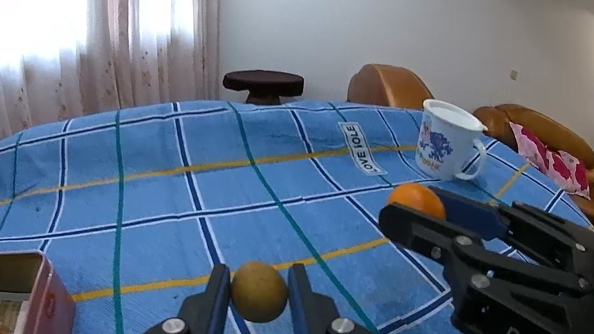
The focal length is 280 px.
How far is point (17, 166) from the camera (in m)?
0.268
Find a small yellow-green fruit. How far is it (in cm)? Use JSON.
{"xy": [259, 291], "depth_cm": 11.2}
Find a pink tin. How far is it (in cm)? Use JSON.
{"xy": [45, 300], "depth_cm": 12.3}
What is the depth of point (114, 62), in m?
1.132
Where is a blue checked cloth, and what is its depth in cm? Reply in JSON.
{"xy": [155, 203], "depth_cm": 26.8}
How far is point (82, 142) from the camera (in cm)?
29.8
